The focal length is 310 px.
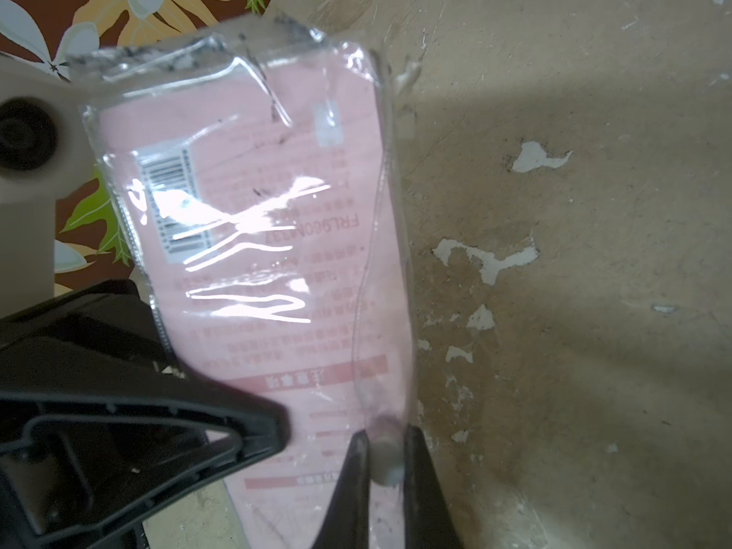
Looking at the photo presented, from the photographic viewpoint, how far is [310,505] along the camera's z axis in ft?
0.359

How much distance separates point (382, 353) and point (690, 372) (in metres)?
0.129

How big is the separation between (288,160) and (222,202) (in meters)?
0.022

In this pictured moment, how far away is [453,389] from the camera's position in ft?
0.555

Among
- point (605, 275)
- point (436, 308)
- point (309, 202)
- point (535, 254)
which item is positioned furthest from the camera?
point (436, 308)

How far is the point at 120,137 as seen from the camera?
85 mm

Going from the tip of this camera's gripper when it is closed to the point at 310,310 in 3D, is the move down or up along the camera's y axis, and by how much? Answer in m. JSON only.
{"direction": "up", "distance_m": 0.041}

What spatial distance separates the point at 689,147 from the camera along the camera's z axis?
0.456ft

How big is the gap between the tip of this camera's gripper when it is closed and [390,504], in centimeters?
2.7

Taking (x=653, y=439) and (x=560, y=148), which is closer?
(x=653, y=439)

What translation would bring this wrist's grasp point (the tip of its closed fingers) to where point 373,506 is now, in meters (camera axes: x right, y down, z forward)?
(-0.002, 0.023, 0.009)

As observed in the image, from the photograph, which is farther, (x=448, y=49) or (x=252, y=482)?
(x=448, y=49)

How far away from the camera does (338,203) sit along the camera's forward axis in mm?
81

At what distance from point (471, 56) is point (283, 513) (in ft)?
0.968

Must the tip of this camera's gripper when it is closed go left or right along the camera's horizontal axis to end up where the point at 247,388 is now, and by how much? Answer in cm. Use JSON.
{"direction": "left", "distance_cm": 4.2}

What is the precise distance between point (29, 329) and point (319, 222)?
9.9cm

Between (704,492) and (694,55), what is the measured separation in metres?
0.189

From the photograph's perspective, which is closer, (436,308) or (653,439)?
(653,439)

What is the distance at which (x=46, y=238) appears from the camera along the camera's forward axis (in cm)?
11.7

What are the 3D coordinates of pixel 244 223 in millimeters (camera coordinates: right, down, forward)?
(-33, -13, 86)

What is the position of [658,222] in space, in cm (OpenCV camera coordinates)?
(13.7, -2.3, 13.8)

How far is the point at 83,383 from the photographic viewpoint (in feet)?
0.296

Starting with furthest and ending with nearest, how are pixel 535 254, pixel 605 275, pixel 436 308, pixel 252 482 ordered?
pixel 436 308
pixel 535 254
pixel 605 275
pixel 252 482

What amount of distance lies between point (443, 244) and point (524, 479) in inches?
4.92

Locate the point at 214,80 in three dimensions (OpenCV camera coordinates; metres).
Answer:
(-0.038, -0.045, 0.079)

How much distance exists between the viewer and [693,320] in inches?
4.79

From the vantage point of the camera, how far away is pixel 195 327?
0.097 metres
